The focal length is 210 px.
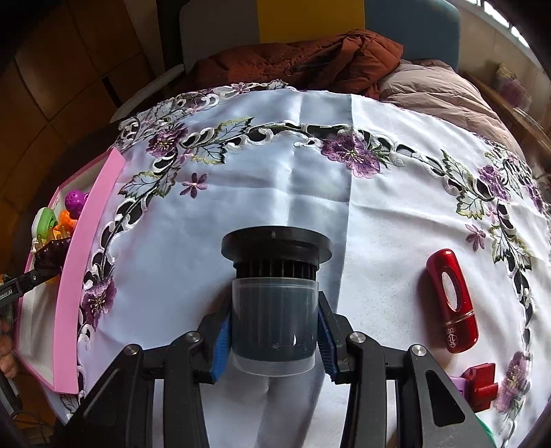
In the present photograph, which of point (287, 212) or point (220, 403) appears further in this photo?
point (287, 212)

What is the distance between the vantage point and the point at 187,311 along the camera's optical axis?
12.7 centimetres

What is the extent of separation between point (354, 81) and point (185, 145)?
0.390m

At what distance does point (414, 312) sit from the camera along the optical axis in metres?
0.112

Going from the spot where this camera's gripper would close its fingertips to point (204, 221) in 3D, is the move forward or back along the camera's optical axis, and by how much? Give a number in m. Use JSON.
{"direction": "forward", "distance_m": 0.029}

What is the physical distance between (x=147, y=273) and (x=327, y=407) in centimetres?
15.7

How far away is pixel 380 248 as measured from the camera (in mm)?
135

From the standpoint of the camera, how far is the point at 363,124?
0.195m

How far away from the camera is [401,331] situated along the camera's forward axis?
108 mm

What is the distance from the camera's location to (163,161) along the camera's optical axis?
8.42 inches

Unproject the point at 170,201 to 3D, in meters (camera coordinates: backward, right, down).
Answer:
(-0.172, -0.093, -0.036)

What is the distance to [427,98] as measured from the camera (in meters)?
0.266

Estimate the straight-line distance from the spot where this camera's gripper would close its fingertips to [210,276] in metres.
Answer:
0.047

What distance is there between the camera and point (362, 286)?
0.408 feet

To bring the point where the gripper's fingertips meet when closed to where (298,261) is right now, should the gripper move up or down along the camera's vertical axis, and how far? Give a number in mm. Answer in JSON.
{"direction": "up", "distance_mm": 28}

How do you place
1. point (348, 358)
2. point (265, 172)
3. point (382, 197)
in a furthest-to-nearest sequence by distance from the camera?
point (265, 172) > point (382, 197) > point (348, 358)

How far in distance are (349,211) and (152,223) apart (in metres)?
0.164

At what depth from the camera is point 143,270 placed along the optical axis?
0.475 ft

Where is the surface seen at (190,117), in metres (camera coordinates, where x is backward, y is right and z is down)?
(-0.251, -0.121, -0.178)

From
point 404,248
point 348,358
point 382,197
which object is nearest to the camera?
point 348,358

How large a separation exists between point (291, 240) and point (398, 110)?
0.278 meters

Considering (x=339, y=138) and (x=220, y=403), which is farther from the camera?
(x=339, y=138)

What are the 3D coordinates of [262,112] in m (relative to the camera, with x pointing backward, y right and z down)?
(-0.226, -0.015, -0.158)

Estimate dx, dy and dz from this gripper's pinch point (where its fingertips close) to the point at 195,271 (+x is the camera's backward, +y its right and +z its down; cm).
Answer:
(-1.1, -5.7, -1.6)

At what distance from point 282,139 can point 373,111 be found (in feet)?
0.441

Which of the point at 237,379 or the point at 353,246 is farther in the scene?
the point at 353,246

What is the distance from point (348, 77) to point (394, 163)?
0.348 m
